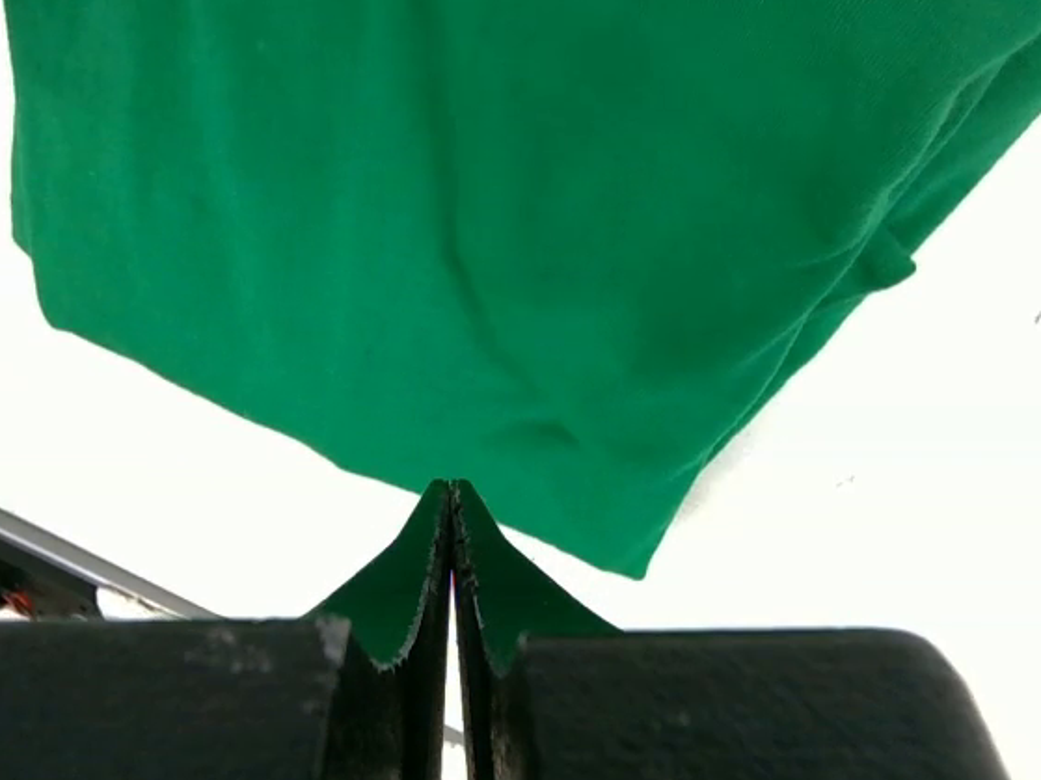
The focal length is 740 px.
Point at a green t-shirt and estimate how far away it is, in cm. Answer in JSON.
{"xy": [501, 209], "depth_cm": 15.9}
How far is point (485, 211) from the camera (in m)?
0.160
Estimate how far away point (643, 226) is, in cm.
14.9
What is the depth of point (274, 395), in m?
0.220
